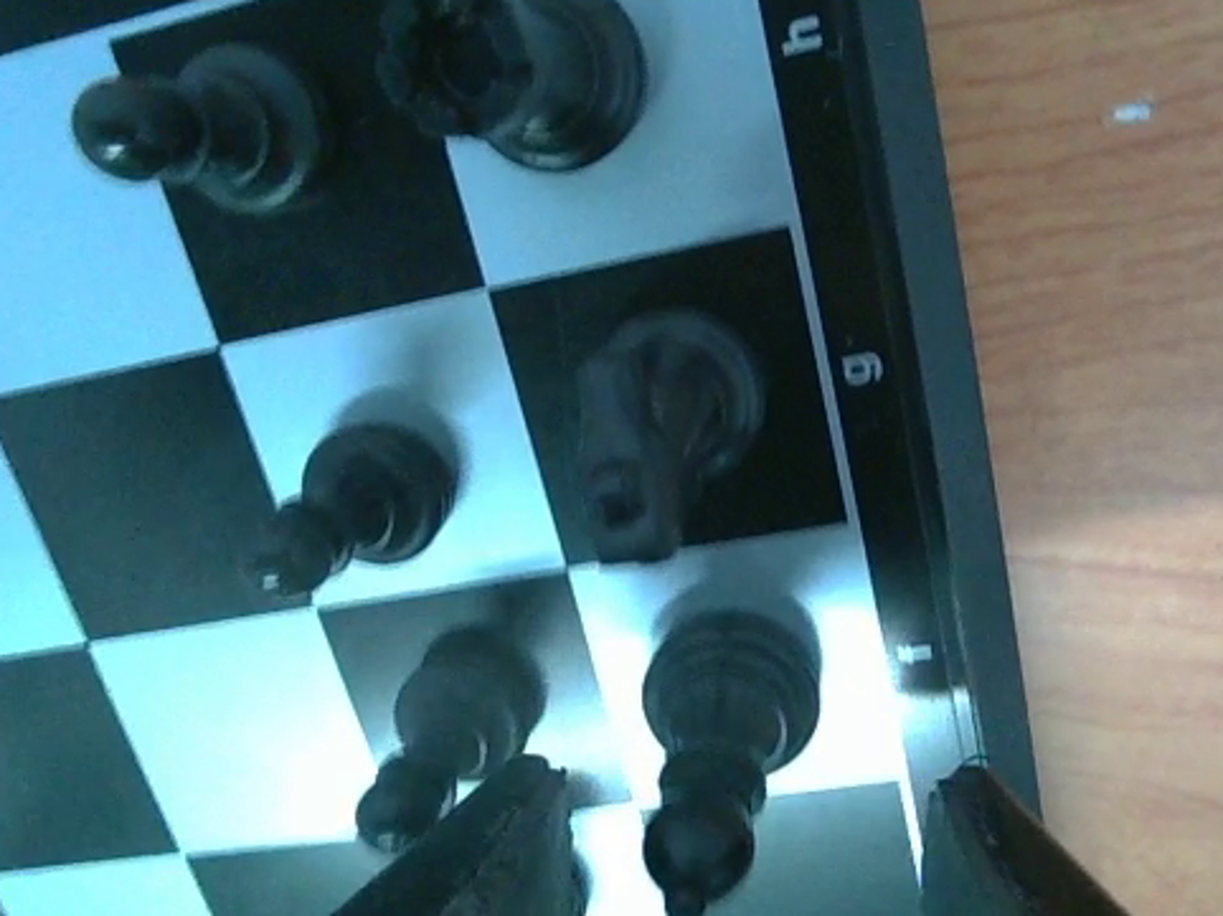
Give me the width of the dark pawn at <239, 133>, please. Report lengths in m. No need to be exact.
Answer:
0.02 metres
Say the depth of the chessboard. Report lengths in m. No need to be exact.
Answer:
0.12 metres
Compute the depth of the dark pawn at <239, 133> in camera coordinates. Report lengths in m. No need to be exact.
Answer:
0.09 metres
